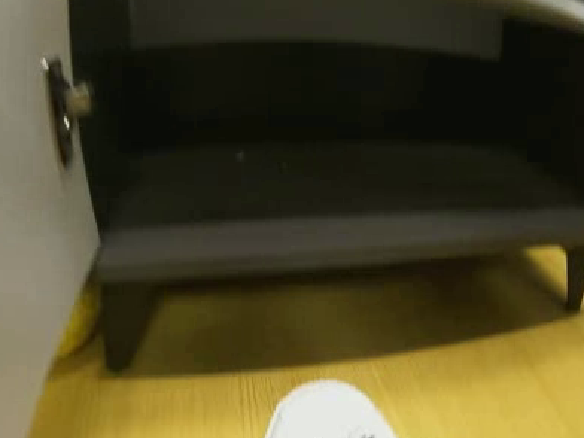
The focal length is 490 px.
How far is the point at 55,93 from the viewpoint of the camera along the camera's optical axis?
0.200 m

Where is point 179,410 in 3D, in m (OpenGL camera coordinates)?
(-0.077, -0.148, -0.295)

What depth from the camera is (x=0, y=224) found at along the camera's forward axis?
0.509 ft

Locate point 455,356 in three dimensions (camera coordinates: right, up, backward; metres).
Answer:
(0.143, -0.134, -0.379)

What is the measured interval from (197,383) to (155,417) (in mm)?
47

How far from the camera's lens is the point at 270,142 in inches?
19.89

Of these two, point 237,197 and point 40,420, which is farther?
point 237,197

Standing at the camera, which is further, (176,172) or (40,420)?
(176,172)

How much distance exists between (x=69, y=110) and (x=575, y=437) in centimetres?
43.3

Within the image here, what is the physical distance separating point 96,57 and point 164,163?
5.87 inches

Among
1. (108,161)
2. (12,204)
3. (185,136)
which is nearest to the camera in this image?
(12,204)

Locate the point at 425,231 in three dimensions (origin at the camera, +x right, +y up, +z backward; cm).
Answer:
(9.5, -0.9, -33.0)

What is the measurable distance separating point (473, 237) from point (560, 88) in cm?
26.1

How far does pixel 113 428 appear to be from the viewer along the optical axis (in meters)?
0.270

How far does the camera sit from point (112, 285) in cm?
28.5

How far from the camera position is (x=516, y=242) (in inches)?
13.11

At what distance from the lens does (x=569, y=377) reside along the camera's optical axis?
14.28 inches

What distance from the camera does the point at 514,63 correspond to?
504mm

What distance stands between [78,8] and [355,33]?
0.328m

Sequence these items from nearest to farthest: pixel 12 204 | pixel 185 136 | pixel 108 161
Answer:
pixel 12 204 < pixel 108 161 < pixel 185 136

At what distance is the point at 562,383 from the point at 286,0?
504mm

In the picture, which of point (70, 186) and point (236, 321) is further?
point (236, 321)

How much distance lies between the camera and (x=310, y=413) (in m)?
0.268
